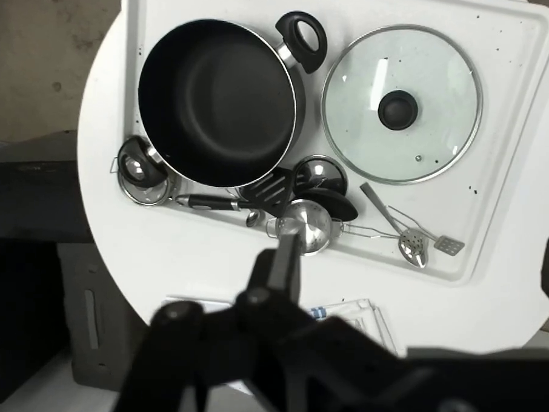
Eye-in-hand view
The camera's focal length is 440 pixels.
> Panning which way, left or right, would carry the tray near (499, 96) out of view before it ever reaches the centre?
Left
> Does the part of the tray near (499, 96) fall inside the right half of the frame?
Yes
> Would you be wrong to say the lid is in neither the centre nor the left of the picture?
No
